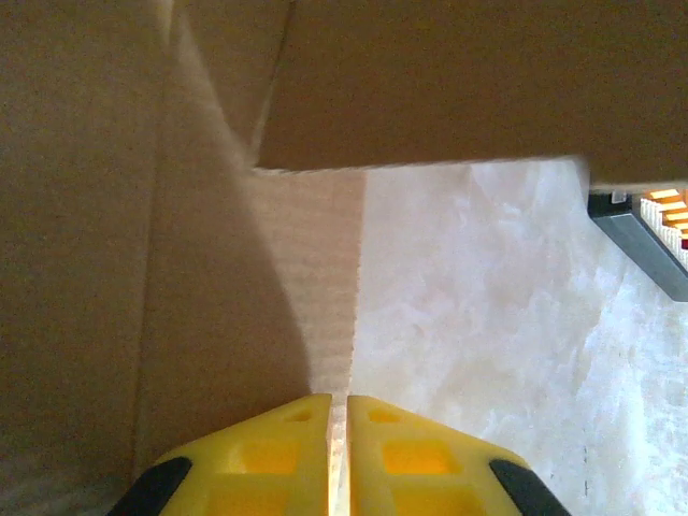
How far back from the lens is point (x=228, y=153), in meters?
0.092m
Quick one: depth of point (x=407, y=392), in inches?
4.9in
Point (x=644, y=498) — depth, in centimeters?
22.9cm
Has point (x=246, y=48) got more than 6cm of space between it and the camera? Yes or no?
Yes
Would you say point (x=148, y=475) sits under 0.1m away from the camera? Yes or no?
Yes
